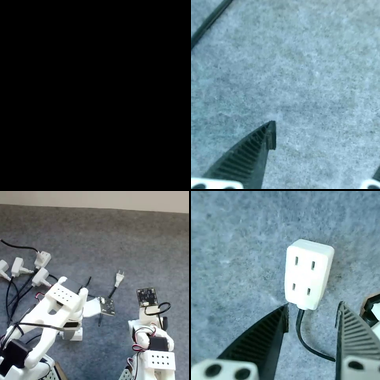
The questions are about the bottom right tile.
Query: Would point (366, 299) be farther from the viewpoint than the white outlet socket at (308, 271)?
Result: Yes.
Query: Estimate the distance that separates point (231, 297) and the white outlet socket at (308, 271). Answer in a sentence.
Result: The white outlet socket at (308, 271) lies at a distance from point (231, 297) of about 7.3 cm.
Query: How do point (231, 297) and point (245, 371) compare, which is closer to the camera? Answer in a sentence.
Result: Between point (231, 297) and point (245, 371), the one closer to the camera is point (245, 371).
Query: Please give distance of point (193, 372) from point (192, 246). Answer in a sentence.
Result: A string stretched from point (193, 372) to point (192, 246) would measure 8.7 cm.
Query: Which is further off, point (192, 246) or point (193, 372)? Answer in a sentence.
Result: Measured from the camera, the farther of point (192, 246) and point (193, 372) is point (192, 246).
